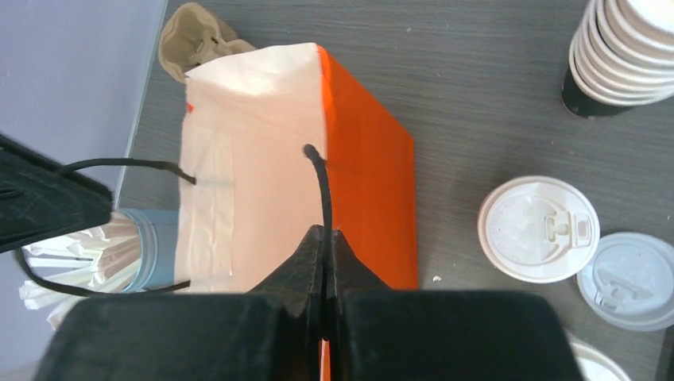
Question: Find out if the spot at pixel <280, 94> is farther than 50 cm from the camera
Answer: no

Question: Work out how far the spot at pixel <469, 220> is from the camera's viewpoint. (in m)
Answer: approx. 0.409 m

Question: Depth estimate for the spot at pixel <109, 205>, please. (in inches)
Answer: approx. 6.9 in

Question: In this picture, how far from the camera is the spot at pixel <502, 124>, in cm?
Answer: approx. 40.1 cm

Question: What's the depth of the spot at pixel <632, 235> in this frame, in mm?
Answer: approx. 336 mm

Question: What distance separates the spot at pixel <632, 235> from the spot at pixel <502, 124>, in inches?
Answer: approx. 6.7 in

